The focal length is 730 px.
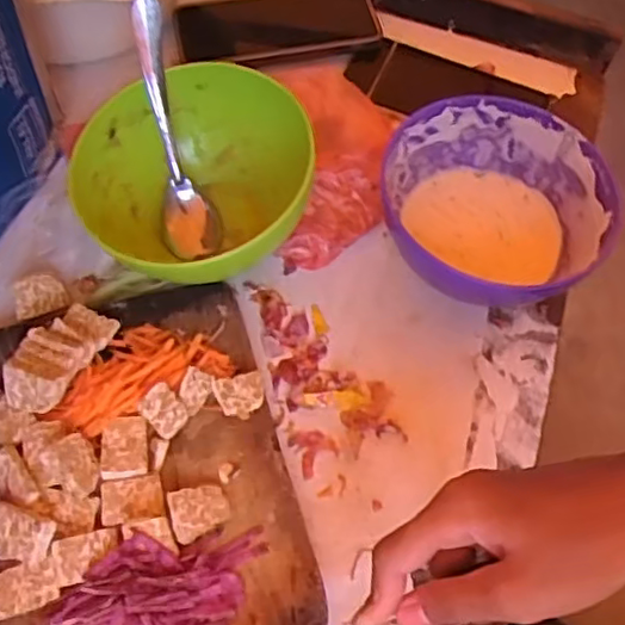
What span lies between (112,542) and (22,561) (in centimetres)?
4.5

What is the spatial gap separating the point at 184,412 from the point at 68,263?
14.8cm

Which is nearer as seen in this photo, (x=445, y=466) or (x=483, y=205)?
(x=445, y=466)

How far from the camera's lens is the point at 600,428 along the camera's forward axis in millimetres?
1234

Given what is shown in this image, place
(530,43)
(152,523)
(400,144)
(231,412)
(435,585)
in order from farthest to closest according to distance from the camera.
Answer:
(530,43) → (400,144) → (231,412) → (152,523) → (435,585)

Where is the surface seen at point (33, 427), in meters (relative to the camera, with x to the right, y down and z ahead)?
(-0.156, 0.064, 0.416)

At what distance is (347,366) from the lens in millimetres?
476

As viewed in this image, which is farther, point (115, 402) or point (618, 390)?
point (618, 390)

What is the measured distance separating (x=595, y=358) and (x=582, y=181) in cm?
91.0

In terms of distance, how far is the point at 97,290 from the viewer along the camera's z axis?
0.489 meters

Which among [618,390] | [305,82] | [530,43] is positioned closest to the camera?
[305,82]

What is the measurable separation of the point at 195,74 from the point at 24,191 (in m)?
0.142

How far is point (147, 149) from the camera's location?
50.9 cm

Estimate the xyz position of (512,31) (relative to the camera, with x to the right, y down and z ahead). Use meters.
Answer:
(0.171, -0.241, 0.618)

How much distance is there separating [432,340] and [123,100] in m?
0.262

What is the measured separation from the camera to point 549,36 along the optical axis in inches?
24.22

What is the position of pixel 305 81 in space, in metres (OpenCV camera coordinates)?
(-0.005, -0.174, 0.547)

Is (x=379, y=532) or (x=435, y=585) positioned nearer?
(x=435, y=585)

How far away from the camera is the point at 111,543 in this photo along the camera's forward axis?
39.6 centimetres

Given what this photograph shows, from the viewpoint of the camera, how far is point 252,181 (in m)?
0.532

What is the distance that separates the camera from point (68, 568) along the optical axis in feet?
1.260

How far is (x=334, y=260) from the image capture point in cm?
50.8

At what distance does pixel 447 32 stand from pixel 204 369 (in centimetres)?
38.4
